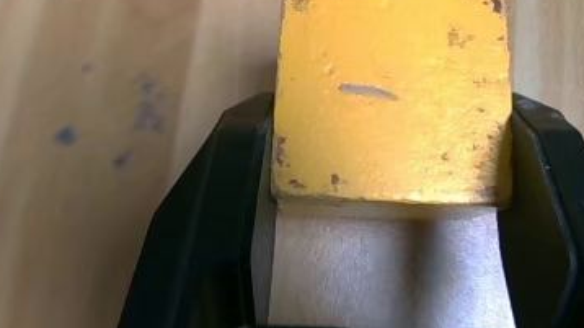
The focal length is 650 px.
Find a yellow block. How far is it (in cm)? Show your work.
Location: (395, 98)
Edges: (277, 98), (512, 102)
Size in the image = √((512 - 277)² + (102 - 98)²) = 235 px
True size ≈ 4.0 cm
Depth = focal length · true size / size in the image = 650 · 4.0 / 235 = 11.1 cm
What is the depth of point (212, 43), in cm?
15.8
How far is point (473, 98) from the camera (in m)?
0.11
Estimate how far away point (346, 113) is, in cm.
10.8
